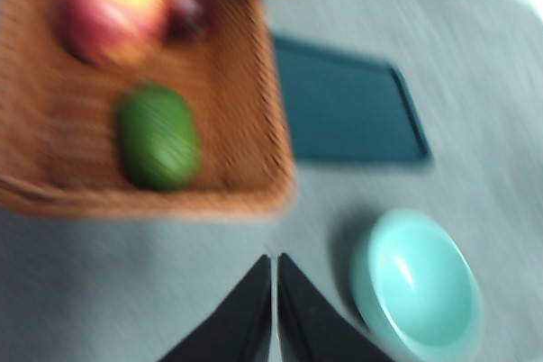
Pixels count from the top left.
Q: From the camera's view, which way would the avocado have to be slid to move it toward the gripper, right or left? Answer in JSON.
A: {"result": "right"}
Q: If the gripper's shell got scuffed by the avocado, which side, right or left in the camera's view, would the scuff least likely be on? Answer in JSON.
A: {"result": "right"}
